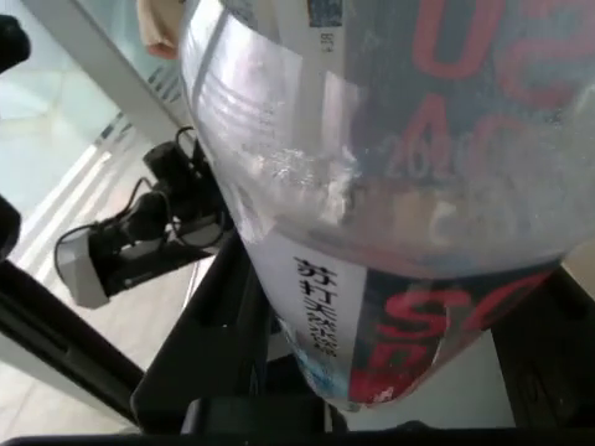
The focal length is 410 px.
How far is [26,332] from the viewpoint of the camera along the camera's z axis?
0.42 m

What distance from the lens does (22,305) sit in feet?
1.33

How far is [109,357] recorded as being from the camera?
47.3 cm

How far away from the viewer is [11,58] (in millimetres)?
307

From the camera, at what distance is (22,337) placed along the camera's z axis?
16.72 inches

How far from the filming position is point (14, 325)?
16.27 inches

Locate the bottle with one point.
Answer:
[438, 186]

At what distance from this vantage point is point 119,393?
485mm

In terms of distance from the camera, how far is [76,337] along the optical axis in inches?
17.53
